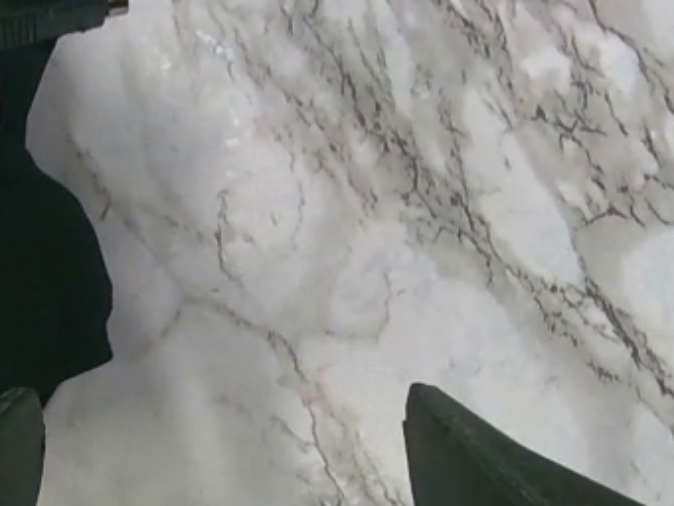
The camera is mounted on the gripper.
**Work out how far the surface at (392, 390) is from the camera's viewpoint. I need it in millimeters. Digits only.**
257

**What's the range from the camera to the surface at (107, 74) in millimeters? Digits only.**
262

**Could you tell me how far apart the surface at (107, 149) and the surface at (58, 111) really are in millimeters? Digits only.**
21

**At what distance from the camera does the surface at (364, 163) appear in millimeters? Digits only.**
270

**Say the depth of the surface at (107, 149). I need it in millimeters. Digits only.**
257

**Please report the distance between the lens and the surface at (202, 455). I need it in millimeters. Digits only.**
244

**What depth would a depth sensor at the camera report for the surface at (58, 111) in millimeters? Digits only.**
257

